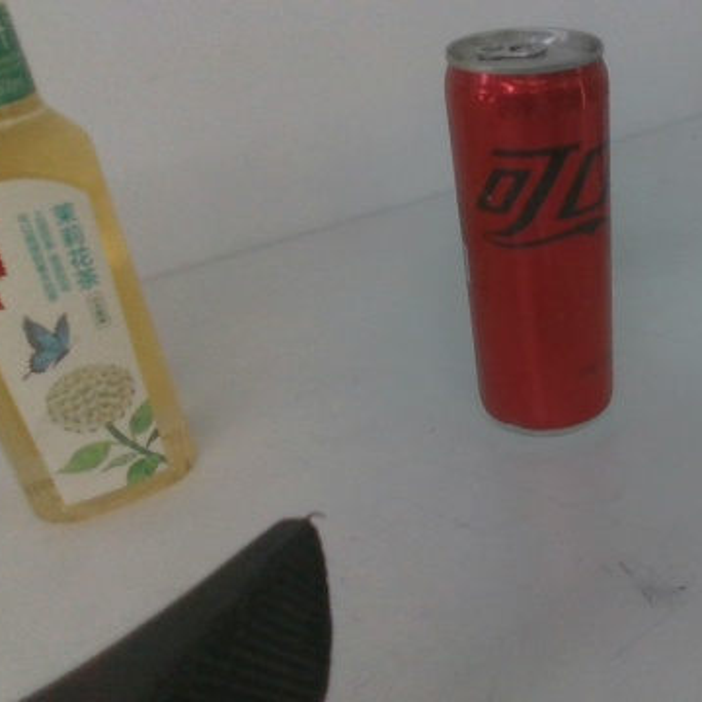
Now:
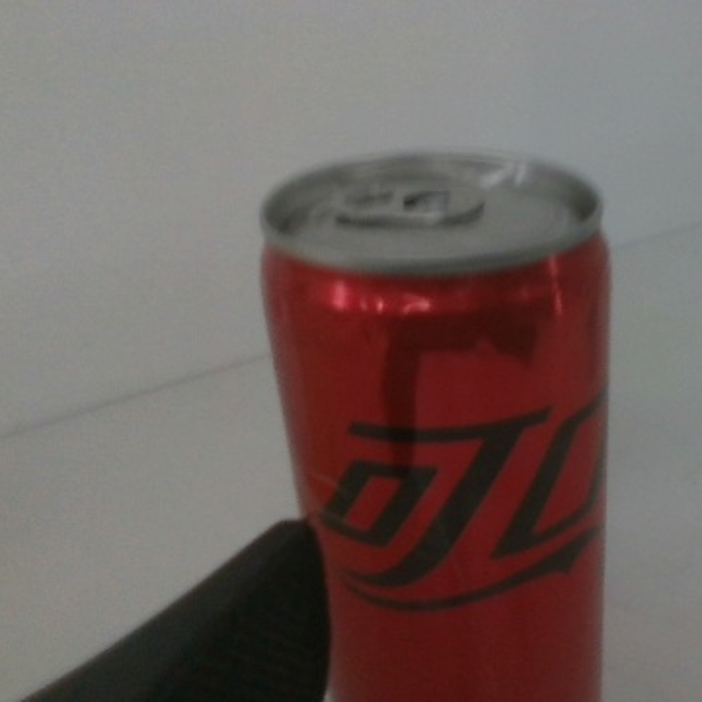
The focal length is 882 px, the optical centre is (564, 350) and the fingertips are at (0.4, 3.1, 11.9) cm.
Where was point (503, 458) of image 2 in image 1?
[559, 167]
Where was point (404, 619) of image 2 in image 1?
[515, 254]
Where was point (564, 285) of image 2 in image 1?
[585, 89]
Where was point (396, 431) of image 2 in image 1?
[512, 152]
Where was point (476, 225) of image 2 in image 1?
[543, 57]
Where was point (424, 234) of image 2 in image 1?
[520, 61]
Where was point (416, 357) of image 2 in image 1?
[519, 115]
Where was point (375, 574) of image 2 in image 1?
[501, 229]
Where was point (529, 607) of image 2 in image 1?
[573, 252]
